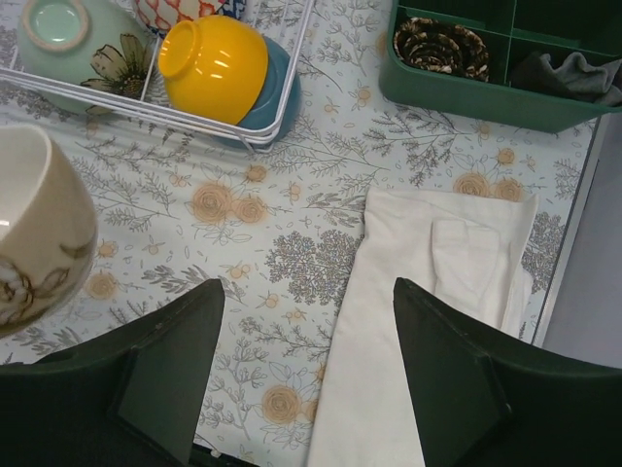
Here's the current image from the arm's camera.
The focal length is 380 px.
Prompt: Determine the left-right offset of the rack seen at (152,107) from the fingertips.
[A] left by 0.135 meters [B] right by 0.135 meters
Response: [A]

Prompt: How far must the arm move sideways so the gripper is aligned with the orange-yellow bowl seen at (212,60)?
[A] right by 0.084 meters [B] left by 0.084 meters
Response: [B]

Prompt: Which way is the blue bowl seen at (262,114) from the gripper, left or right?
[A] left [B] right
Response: [A]

